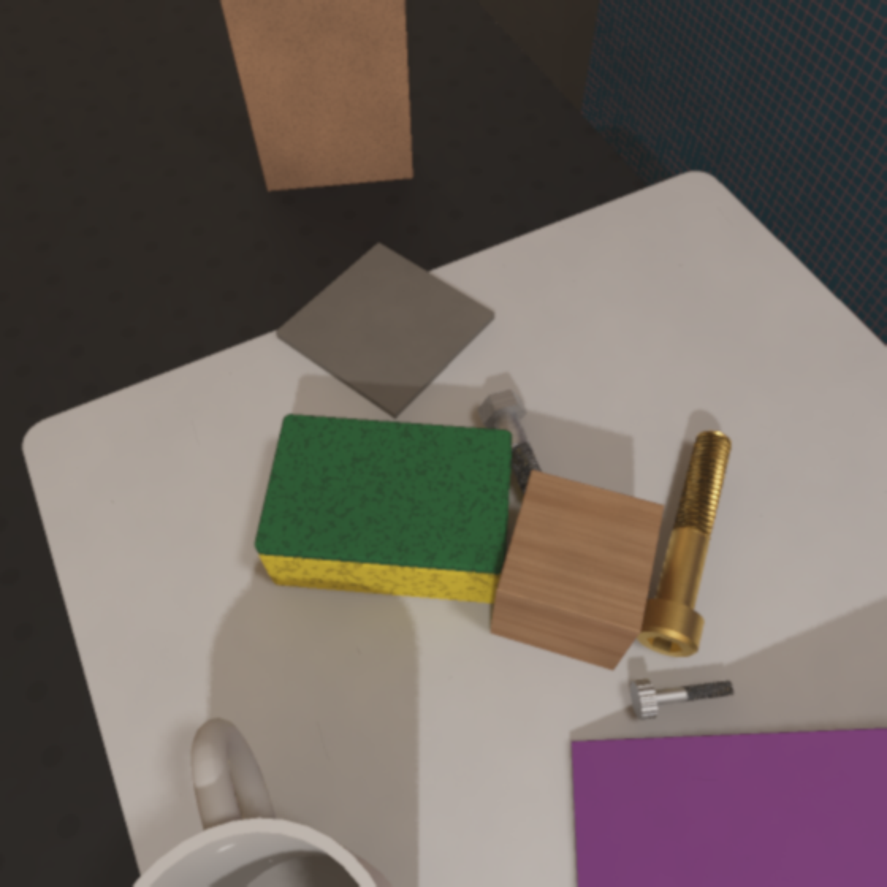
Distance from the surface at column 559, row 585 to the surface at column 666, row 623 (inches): 2.0 inches
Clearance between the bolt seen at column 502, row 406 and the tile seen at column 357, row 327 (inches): 1.2 inches
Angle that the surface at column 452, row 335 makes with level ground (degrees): 0 deg
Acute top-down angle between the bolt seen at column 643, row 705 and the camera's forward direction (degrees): 83 deg
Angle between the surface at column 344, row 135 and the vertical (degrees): 0 deg
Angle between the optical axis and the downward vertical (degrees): 31 deg
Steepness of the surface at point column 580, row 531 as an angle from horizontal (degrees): 0 deg
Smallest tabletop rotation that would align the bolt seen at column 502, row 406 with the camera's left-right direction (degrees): 72 deg
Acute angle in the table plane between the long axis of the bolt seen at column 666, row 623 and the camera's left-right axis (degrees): 69 deg
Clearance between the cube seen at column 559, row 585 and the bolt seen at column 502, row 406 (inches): 0.3 inches
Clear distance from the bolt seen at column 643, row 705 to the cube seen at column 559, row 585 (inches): 0.3 inches
